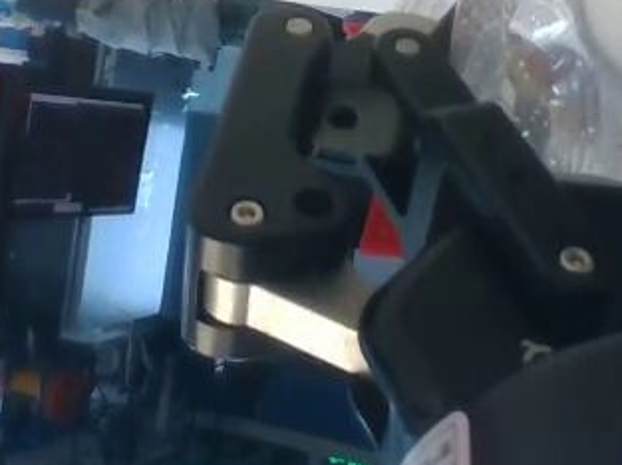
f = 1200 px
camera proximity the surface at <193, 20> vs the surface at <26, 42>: The surface at <193, 20>.
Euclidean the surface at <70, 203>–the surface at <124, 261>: 6.6 ft.
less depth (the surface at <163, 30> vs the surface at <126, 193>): The surface at <163, 30>.
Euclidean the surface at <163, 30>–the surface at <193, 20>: 0.2 ft.
